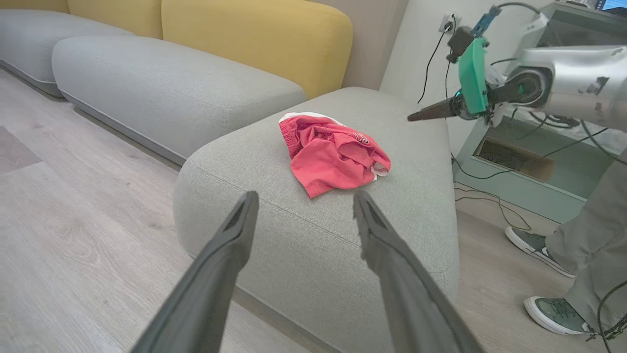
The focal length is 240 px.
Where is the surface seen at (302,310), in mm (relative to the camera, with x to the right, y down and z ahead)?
(-17, 253, 423)

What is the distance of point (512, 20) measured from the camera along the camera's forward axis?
1081 millimetres

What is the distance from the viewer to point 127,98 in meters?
0.900

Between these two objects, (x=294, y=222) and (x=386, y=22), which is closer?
(x=294, y=222)

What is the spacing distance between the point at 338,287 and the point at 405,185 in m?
0.234

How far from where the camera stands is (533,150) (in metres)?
1.230

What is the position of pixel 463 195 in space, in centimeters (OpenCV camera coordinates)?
(80.3, 14.4, 125.9)

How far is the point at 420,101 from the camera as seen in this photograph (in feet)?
4.570

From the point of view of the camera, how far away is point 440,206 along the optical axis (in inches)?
18.22

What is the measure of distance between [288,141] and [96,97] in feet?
3.518

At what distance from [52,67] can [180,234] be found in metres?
1.327

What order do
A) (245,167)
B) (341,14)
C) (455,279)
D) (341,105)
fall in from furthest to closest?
1. (341,14)
2. (341,105)
3. (245,167)
4. (455,279)

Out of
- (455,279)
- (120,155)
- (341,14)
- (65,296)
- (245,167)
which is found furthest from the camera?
(341,14)

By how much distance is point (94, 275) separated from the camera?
55.8cm

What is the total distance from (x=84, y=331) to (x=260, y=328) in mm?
359

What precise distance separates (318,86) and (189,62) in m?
0.576

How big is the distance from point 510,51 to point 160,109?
1.555m

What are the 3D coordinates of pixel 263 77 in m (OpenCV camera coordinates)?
(-0.209, -0.394, 1.044)

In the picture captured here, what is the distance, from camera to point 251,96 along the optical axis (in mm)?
832

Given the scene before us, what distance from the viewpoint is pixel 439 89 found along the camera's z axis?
1324 millimetres

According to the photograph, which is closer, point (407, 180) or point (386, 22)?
point (407, 180)

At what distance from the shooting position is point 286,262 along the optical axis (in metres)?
0.397

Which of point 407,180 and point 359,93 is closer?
point 407,180
